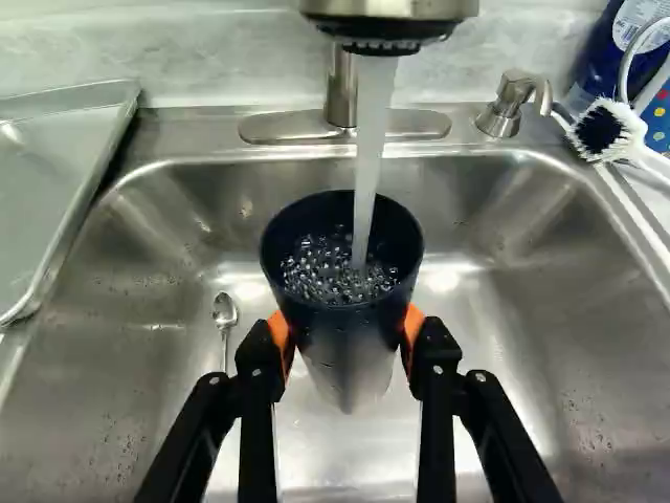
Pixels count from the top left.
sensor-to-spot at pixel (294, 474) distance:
308 mm
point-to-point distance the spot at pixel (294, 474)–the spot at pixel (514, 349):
341 mm
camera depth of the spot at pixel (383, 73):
77 mm
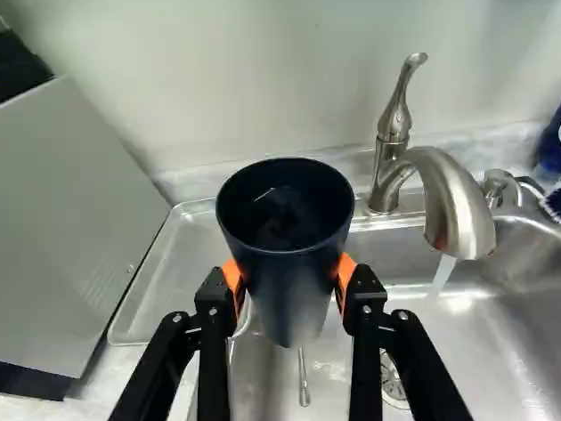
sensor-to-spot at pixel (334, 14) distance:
316 mm
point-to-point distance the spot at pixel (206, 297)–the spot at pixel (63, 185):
333 mm
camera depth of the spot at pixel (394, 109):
297 mm
